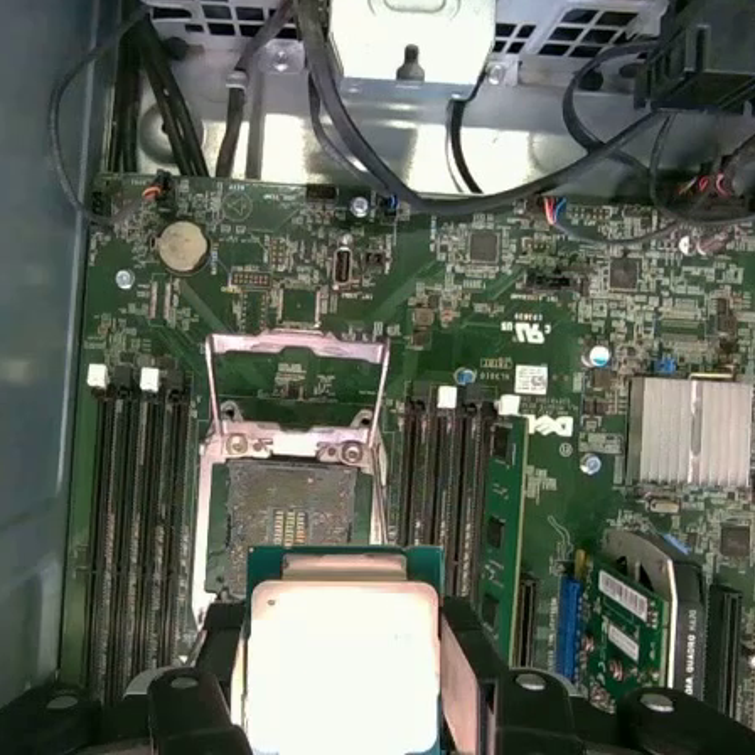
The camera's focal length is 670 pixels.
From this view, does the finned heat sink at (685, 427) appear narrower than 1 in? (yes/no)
No

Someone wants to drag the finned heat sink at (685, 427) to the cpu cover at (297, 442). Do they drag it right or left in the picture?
Left

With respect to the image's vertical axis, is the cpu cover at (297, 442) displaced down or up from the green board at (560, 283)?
Down

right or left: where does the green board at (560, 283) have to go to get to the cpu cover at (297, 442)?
Left

